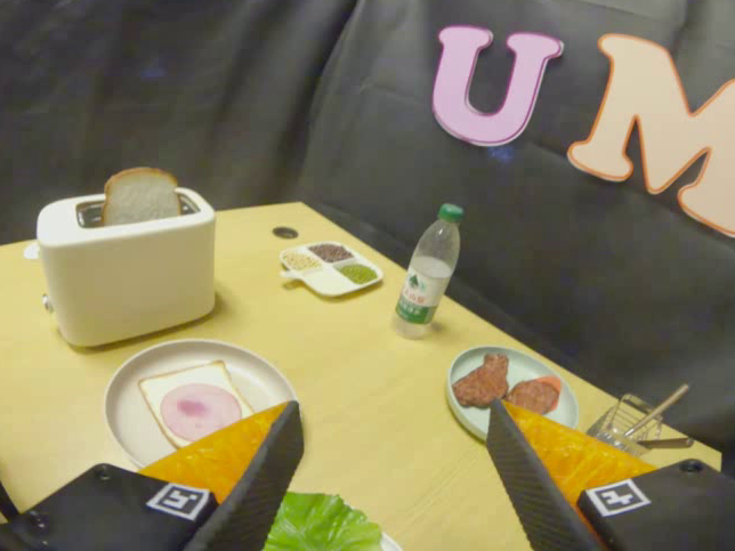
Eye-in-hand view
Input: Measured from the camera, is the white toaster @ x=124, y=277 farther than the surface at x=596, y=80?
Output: No.
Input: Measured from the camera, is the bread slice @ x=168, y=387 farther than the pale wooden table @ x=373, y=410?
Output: No.
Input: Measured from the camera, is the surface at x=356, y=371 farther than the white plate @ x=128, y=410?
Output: Yes.
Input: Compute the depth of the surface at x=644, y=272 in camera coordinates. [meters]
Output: The surface at x=644, y=272 sits about 0.486 meters away.
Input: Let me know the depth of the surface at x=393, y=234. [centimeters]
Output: Looks like 87.7 centimeters.
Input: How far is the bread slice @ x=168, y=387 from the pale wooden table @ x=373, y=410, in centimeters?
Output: I get 23.7 centimeters.
